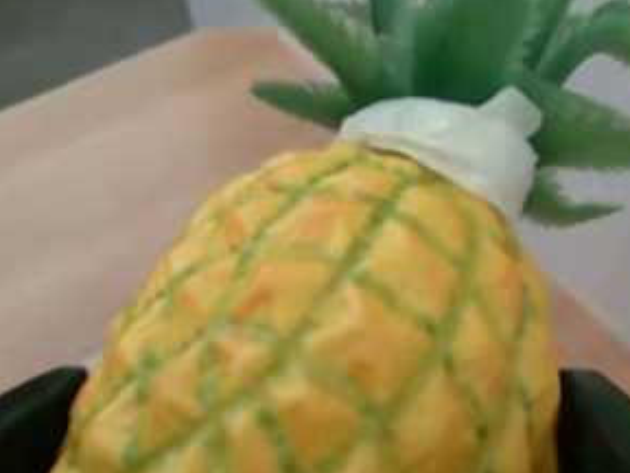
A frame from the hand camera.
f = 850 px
The Euclidean distance from the pineapple at pixel <313, 450> to the spot at pixel <145, 434> measures 1.8 cm.
In terms of distance to the camera, between the spot at pixel <145, 434> and the spot at pixel <47, 393> the larger belongs to the spot at pixel <47, 393>.
In camera coordinates, the pineapple at pixel <313, 450> has a depth of 8.3 cm.
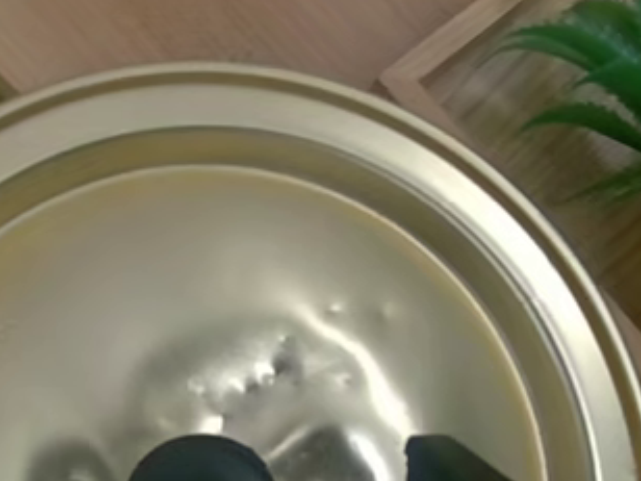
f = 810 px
The Euclidean distance from the spot at pixel <26, 346> to the lid at pixel <217, 325> measures 3.6 cm.
In terms of distance to the camera, between the spot at pixel <107, 61> and the lid at pixel <217, 325> the larger belongs to the spot at pixel <107, 61>.
In camera coordinates, the spot at pixel <257, 134> has a depth of 16.0 cm.
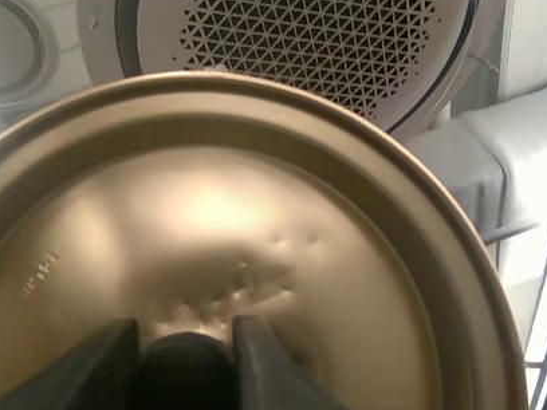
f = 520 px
The Euclidean distance from the spot at pixel <530, 335> to the spot at pixel <514, 101> measures 99.1 cm.
In terms of distance to the camera, between the spot at pixel <514, 101> and the spot at pixel <149, 35> the larger belongs to the spot at pixel <514, 101>.
In camera coordinates, the spot at pixel <530, 335> has a depth of 223.5 cm.
